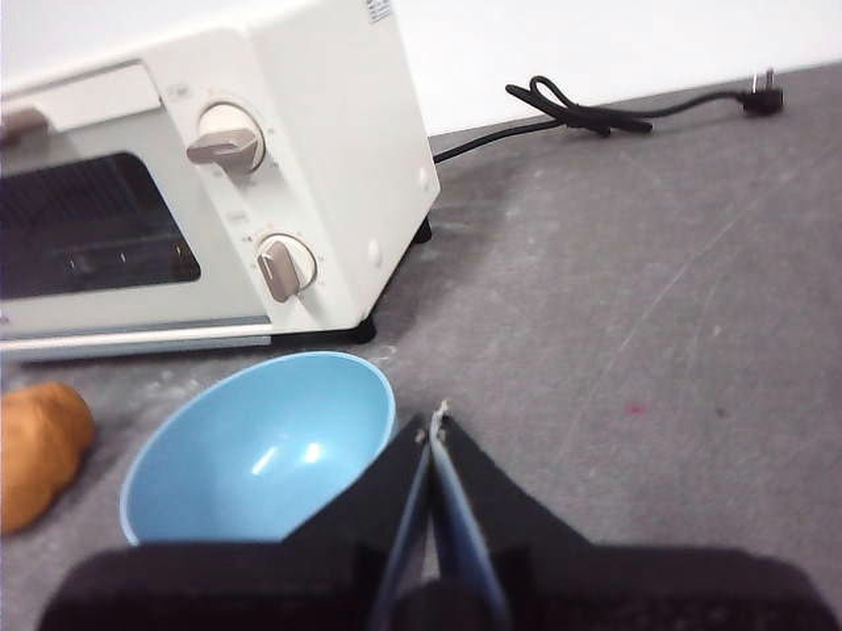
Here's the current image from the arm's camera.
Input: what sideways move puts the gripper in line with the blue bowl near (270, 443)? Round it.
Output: Close to 0.08 m to the left.
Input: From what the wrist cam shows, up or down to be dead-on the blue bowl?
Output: The answer is down.
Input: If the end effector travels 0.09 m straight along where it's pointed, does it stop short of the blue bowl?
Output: yes
